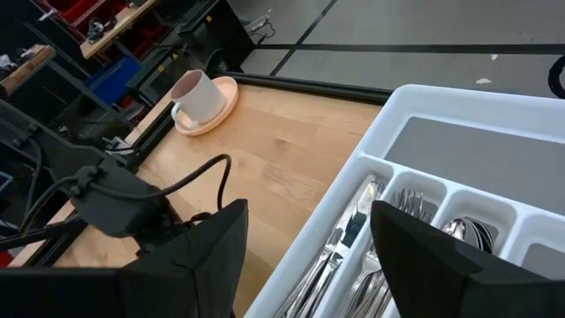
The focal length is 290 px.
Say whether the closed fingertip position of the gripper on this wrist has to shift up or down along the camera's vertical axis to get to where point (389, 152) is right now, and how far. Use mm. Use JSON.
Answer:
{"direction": "up", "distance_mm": 29}

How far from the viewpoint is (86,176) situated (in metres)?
0.311

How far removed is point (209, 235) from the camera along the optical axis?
0.237 feet

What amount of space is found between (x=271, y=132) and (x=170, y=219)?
27.5 centimetres

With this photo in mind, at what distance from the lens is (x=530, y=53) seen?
1.383 meters

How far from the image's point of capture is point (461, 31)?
1.670 m

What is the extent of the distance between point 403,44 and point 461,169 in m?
1.765

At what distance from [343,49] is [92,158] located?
2.054 m

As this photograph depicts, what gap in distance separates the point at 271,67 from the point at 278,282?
227.0 cm

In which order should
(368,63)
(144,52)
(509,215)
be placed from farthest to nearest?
(144,52), (368,63), (509,215)

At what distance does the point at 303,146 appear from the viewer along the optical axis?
48.9 cm

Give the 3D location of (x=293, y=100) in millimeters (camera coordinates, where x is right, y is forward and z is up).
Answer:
(18, 575, 121)

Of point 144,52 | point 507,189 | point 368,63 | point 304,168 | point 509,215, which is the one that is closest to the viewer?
point 509,215

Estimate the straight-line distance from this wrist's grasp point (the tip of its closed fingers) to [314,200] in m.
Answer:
0.313

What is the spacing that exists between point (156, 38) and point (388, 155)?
3.424 m

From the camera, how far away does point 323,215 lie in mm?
351

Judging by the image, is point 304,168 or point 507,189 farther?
point 304,168

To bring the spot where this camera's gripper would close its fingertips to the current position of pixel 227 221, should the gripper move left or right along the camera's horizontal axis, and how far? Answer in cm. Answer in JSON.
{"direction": "left", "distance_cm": 2.7}

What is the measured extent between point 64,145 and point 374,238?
38.2 centimetres

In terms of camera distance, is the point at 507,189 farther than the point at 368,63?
No

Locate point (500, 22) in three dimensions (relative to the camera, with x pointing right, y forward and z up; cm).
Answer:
(121.2, 157.8, 77.1)

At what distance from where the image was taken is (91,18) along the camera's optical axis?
282.6 centimetres

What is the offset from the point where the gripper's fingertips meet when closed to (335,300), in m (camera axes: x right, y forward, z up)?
(0.044, 0.192, -0.130)

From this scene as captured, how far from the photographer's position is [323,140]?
18.73 inches

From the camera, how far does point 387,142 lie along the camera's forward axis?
0.397m

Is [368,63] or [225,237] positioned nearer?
[225,237]

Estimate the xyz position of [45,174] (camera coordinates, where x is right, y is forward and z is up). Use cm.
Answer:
(-28.8, 34.0, -1.7)
